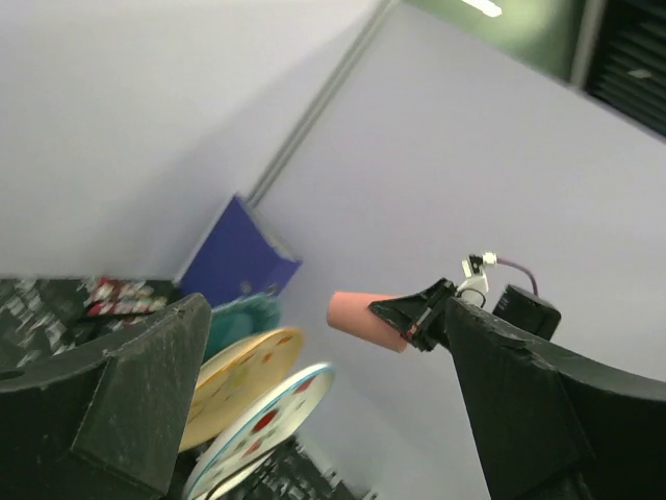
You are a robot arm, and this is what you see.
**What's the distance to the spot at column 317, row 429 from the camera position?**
39.3 in

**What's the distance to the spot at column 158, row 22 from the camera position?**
26.2 in

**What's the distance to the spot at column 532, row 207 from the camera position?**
31.9 in

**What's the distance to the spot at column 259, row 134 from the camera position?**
39.1 in

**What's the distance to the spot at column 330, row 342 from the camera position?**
39.5 in

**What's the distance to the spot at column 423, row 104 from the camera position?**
36.6 in

